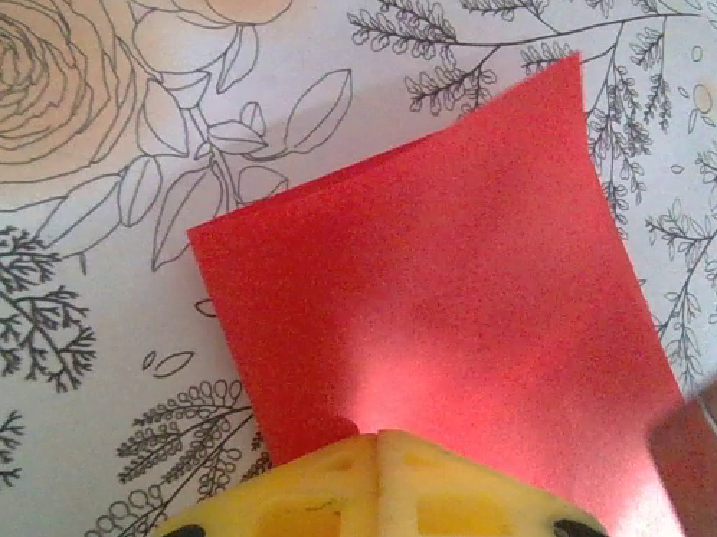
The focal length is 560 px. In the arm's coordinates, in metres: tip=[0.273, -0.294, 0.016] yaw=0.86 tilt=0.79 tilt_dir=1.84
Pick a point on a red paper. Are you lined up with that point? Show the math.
Red paper: at (441, 291)
Spot straight below the gripper: (369, 459)
Gap right in the image ≈ 0.015 m
Gap up in the image ≈ 0.030 m
Image right, in the arm's axes = (cos(yaw), sin(yaw)) = (cos(0.86), sin(0.86)) = (0.652, 0.758)
Image up, in the arm's axes = (-sin(yaw), cos(yaw)) = (-0.758, 0.652)
Move = gap right × image right + gap up × image up = 0.015 × (0.652, 0.758) + 0.030 × (-0.758, 0.652) = (-0.013, 0.031) m
Target = tip + move = (0.273, -0.294) + (-0.013, 0.031) = (0.260, -0.263) m
Length of the move = √((-0.013)² + 0.031²) = 0.034 m
Lined up (within 0.02 m)? 0.034 ≥ 0.02, so no
